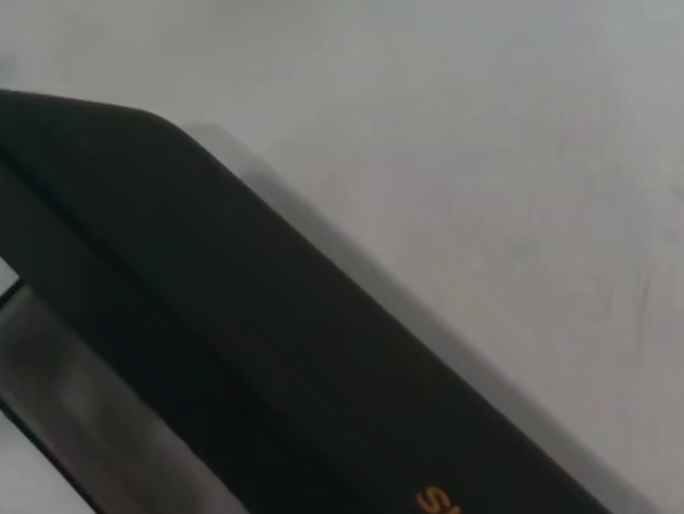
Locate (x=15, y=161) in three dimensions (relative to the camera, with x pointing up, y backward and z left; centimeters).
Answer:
(1.8, -19.2, 6.2)

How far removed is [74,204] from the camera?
18.9cm

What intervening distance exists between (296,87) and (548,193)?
3.04 inches

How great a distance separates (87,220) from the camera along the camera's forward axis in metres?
0.187

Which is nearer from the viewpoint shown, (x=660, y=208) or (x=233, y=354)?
(x=233, y=354)

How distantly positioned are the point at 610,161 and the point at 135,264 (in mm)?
125

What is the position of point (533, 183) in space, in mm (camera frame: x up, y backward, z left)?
(19, -247, -49)

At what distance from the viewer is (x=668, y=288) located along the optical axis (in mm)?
230

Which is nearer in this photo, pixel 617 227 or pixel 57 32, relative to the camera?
pixel 617 227

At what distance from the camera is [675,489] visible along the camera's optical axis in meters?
0.214

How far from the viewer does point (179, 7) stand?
0.956ft

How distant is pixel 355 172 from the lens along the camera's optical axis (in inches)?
10.25

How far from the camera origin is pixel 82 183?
19.6 cm

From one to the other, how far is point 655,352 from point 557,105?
0.070 m

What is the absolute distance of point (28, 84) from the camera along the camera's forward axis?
29.5 cm

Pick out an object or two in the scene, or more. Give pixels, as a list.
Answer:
- black glasses case [297,416]

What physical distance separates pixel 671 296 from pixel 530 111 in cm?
6.2

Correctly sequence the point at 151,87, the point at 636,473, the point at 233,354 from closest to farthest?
the point at 233,354 < the point at 636,473 < the point at 151,87
